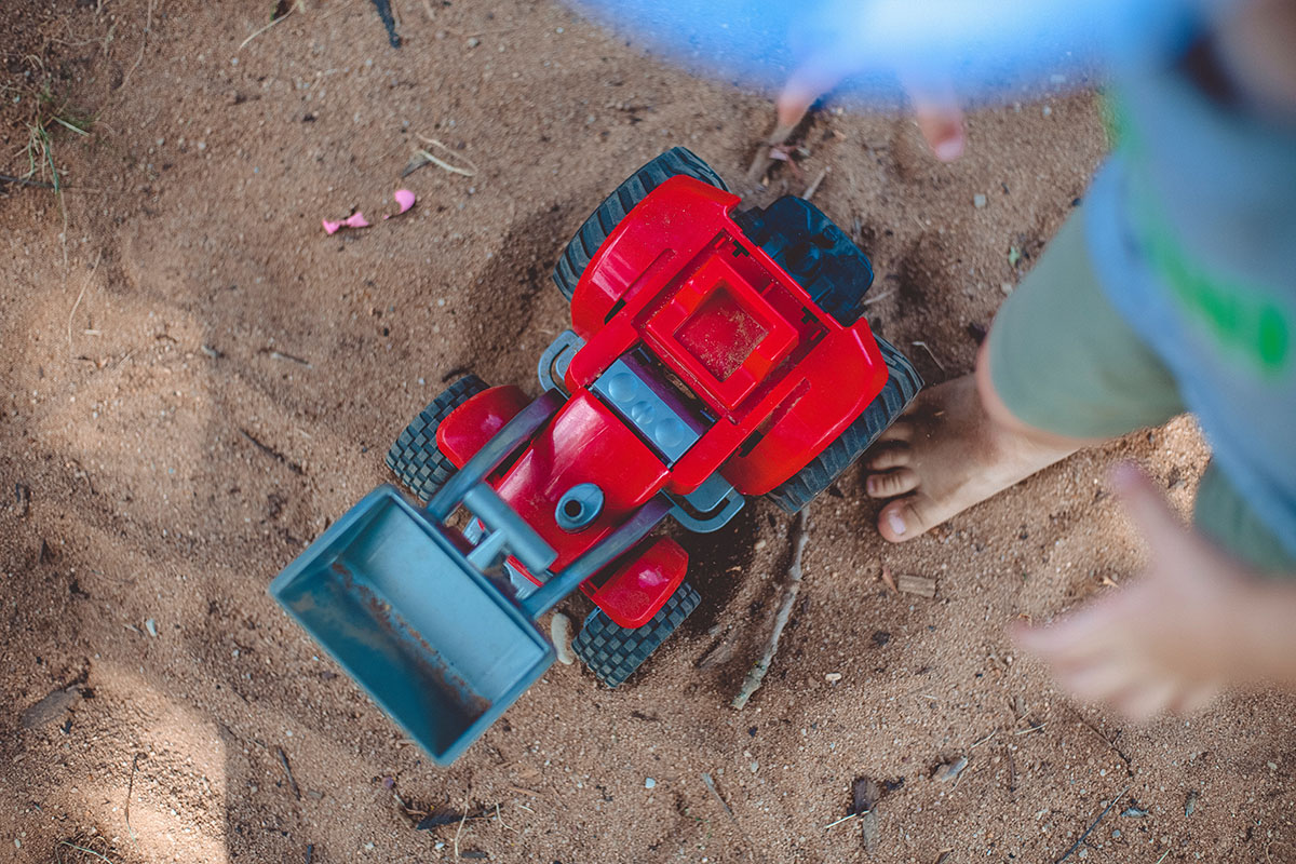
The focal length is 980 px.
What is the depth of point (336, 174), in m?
0.705
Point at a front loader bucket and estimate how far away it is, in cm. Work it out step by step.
Position in the image: (415, 623)
Edges: (322, 535), (503, 709)
Size in pixels = √((503 - 322)² + (709 - 535)²) = 251 px
Real size ≈ 12.7 cm
Depth = focal length · real size / size in pixels = 980 · 12.7 / 251 = 49.6 cm
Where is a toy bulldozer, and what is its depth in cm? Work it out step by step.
Position in the image: (607, 454)
Edges: (352, 676), (845, 235)
Size in pixels = √((845 - 352)² + (676 - 235)²) = 661 px
Real size ≈ 38.1 cm
Depth = focal length · real size / size in pixels = 980 · 38.1 / 661 = 56.5 cm
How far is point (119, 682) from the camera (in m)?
0.717
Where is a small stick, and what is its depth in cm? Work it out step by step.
Position in the image: (782, 615)
Edges: (740, 707), (805, 513)
Size in pixels = √((805 - 740)² + (707 - 513)²) = 205 px
Real size ≈ 14.7 cm
Depth = focal length · real size / size in pixels = 980 · 14.7 / 205 = 70.3 cm
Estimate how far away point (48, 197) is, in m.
0.724
